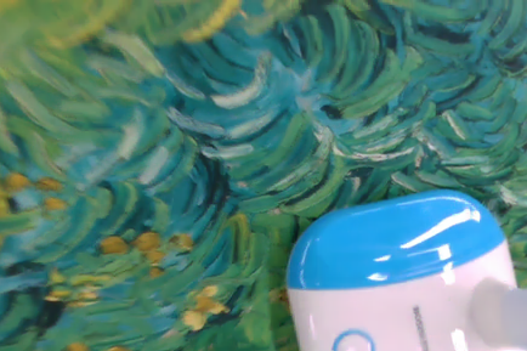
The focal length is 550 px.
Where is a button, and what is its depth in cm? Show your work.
Position in the image: (352, 346)
Endpoints: (333, 347), (374, 347)
Size in the image = 374 − 333 = 41 px
Physical size ≈ 2.6 cm
Distance from the camera = focal length × physical size ÷ size in the image = 550 × 2.6 ÷ 41 = 34.9 cm
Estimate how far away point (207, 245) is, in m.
0.36
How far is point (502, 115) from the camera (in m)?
0.41
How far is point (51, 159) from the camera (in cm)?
33.7
